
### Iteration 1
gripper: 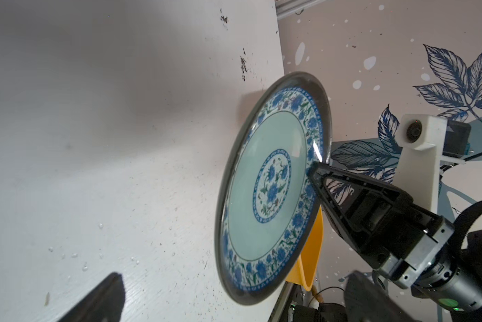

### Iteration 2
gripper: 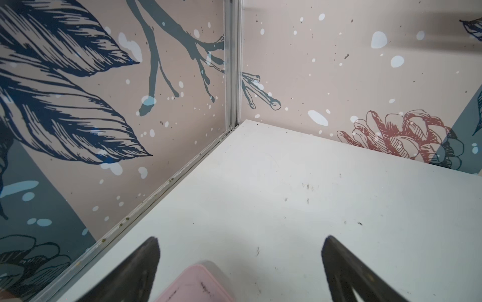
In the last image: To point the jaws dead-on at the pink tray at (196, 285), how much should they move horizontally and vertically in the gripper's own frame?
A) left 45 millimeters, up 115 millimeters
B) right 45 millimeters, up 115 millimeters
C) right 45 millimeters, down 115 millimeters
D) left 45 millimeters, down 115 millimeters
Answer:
D
